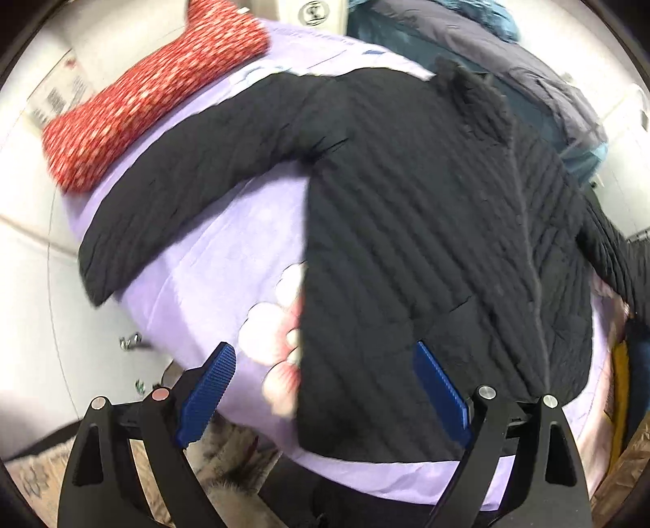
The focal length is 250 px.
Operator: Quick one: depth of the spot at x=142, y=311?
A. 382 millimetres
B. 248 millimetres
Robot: B
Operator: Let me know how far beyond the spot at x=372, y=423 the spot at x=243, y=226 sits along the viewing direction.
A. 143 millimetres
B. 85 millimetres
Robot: B
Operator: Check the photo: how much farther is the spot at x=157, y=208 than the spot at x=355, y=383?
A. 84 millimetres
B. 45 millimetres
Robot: B
